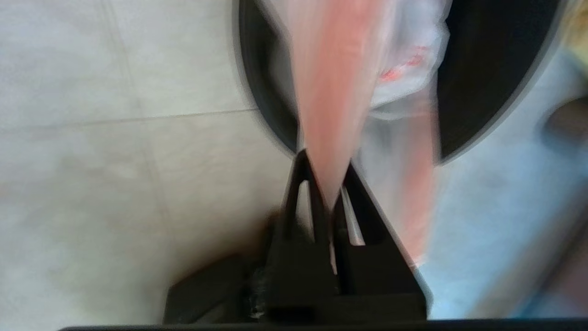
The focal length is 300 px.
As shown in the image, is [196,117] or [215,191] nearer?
[196,117]

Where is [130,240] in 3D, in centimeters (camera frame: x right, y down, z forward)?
(-31.3, 13.7, 57.3)

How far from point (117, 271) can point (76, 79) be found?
385 mm

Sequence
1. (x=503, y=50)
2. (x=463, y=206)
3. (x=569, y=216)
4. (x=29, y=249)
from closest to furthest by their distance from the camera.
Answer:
(x=503, y=50)
(x=29, y=249)
(x=463, y=206)
(x=569, y=216)

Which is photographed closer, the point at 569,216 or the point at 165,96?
the point at 165,96

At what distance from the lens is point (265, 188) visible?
58.1 centimetres

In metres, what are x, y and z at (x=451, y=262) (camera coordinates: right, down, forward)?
(0.461, 0.273, 0.867)

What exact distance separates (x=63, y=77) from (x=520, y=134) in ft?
2.897

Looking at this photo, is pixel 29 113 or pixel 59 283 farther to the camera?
pixel 59 283

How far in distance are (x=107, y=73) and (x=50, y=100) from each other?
3.53 inches

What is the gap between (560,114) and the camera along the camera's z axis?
24.80 inches

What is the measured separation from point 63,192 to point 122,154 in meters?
0.122

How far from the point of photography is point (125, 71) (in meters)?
0.428

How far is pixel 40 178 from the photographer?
1.558ft

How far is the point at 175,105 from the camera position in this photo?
466mm

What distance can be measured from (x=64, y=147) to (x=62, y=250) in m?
0.216

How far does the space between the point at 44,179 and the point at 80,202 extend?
6.1 cm

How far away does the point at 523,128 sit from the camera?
0.673m

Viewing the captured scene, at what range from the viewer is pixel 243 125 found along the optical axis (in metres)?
0.507

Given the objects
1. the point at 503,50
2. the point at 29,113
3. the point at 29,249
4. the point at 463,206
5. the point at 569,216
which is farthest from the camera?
the point at 569,216

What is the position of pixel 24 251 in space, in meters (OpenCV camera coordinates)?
(-0.479, 0.146, 0.533)

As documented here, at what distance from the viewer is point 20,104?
16.47 inches

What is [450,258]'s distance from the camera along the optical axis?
85.7 centimetres
